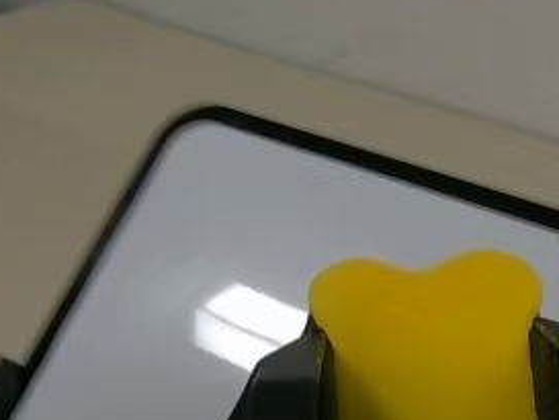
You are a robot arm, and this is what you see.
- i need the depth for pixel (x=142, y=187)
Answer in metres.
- 0.181 m
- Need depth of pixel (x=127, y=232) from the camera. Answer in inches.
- 7.1 in
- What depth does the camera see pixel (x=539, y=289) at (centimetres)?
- 9.8 cm
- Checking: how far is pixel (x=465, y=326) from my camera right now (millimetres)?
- 96 mm
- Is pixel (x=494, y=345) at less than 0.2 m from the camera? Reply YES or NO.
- YES
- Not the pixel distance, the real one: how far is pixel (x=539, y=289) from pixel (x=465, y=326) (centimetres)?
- 1.1 cm
